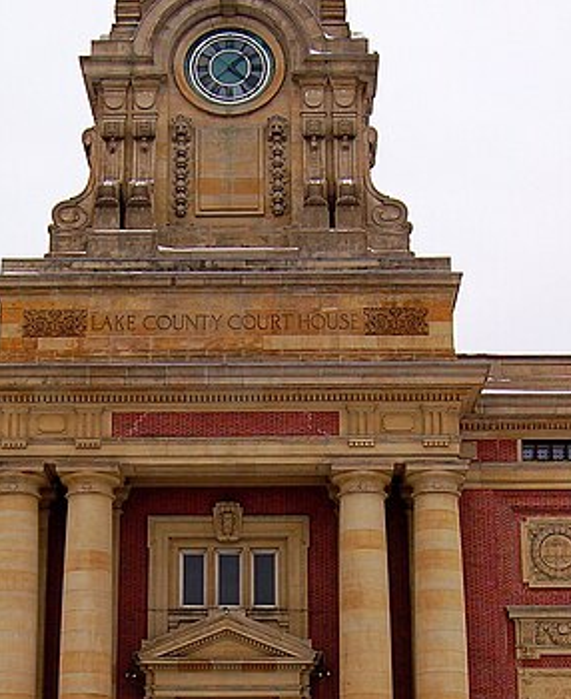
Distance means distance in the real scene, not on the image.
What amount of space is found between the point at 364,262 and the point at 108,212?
6.71 metres

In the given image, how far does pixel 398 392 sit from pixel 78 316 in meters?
7.87

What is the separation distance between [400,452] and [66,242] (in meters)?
10.3

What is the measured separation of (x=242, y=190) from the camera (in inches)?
1864

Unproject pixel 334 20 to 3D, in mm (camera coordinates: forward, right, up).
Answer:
(49494, 1313, 8822)

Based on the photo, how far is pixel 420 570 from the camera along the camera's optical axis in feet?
140

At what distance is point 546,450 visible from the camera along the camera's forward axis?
4607 cm

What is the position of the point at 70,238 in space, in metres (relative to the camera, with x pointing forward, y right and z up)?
(46.50, -5.44, 2.81)

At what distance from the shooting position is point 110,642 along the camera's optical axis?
139ft

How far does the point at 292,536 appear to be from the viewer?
44984 millimetres

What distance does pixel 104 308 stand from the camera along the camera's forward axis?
4429cm

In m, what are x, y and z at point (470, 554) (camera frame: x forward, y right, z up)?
(44.90, 4.48, -4.97)

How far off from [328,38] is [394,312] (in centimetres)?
881

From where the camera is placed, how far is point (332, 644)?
144 ft

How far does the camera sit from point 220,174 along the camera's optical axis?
4751cm

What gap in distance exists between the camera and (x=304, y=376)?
42.8 m

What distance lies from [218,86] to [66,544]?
1320cm

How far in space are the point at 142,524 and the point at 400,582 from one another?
6.41m
